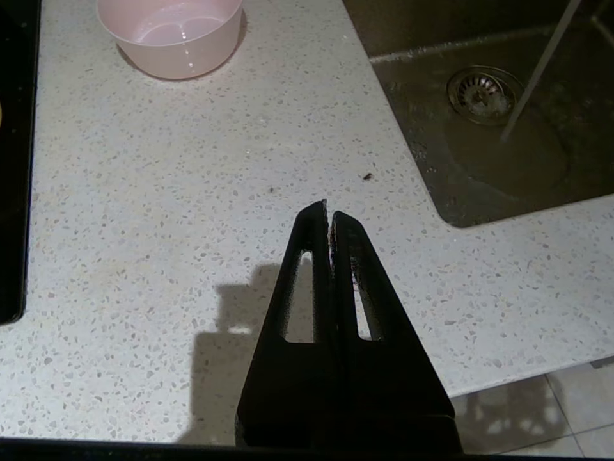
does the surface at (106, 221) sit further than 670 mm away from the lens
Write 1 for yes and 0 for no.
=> 0
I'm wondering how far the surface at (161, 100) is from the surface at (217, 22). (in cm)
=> 10 cm.
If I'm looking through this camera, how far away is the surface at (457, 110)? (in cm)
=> 62 cm.
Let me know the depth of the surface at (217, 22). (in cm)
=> 39 cm.
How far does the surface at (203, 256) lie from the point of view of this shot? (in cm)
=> 28 cm.
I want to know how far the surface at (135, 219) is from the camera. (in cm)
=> 30 cm.
